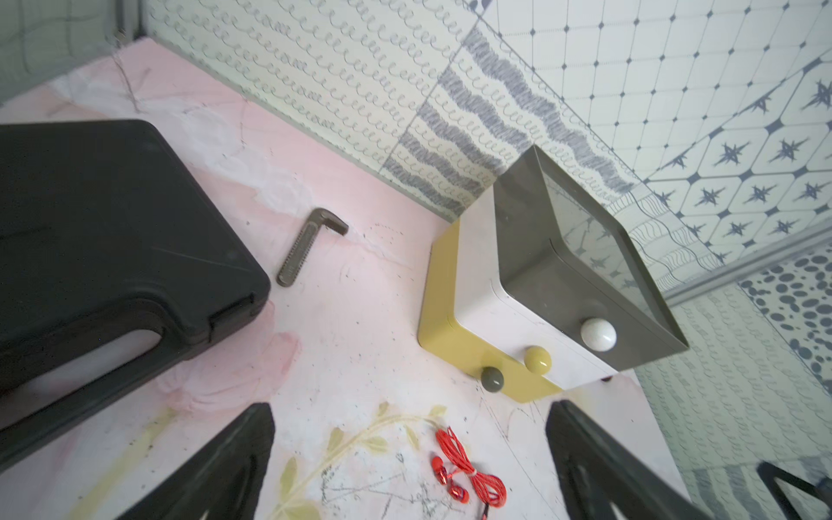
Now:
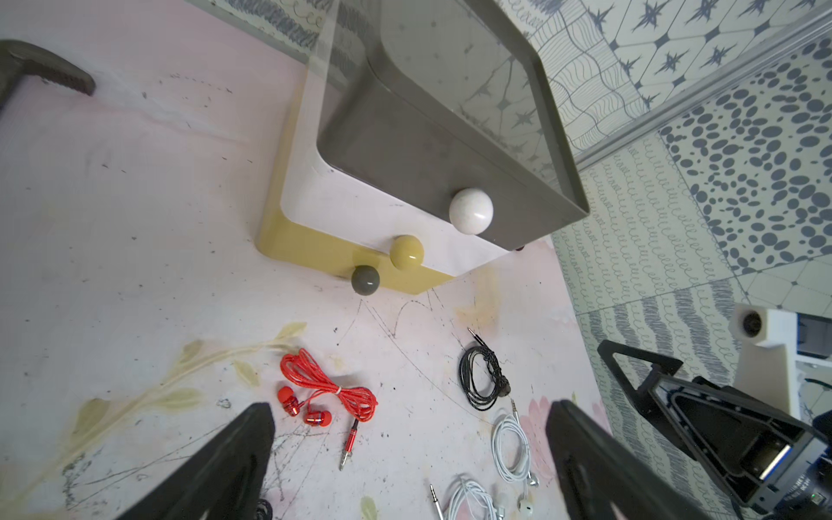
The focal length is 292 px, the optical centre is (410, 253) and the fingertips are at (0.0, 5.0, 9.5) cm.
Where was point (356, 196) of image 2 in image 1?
[515, 313]
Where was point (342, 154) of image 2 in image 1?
[515, 288]
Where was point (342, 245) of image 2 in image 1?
[484, 347]
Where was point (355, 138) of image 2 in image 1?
[529, 280]
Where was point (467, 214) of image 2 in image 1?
[597, 335]
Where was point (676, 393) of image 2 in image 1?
out of view
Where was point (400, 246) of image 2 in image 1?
[533, 353]
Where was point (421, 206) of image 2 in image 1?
[557, 326]
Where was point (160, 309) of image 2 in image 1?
[368, 373]
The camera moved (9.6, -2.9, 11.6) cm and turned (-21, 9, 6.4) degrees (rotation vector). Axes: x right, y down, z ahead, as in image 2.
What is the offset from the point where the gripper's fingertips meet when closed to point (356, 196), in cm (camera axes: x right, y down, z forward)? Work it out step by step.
In image 1: (515, 313)
Lens distortion: small
Without the rotation = (515, 313) rotated by (21, -9, -6.4) degrees = (465, 195)
Shift in x = 465 - 356 = 109 px
Pixels from centre = 465 - 410 = 55 px
Depth = (focal length * move right - pixels from centre * move ahead) / shift = (292 * 9.6 - 55 * 11.6) / 109 = (2803.2 - 638) / 109 = 2165.2 / 109 = 19.9 cm
Right of the camera ~ -3.6 cm
Down from the camera ~ -3.6 cm
Offset = (right, down, depth) - fingertips = (-3.6, -3.6, 19.9) - (0.0, 5.0, 9.5) = (-3.6, -8.6, 10.4) cm
Between the fingers? no
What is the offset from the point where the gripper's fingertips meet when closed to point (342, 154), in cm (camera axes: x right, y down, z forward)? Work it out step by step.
In image 1: (515, 288)
Lens distortion: small
Without the rotation = (515, 288) rotated by (21, -9, -6.4) degrees = (465, 171)
Shift in x = 465 - 342 = 123 px
Pixels from centre = 465 - 410 = 55 px
Depth = (focal length * move right - pixels from centre * move ahead) / shift = (292 * 9.6 - 55 * 11.6) / 123 = (2803.2 - 638) / 123 = 2165.2 / 123 = 17.6 cm
Right of the camera ~ -4.1 cm
Down from the camera ~ -5.6 cm
Offset = (right, down, depth) - fingertips = (-4.1, -5.6, 17.6) - (0.0, 5.0, 9.5) = (-4.1, -10.6, 8.1) cm
Between the fingers? no
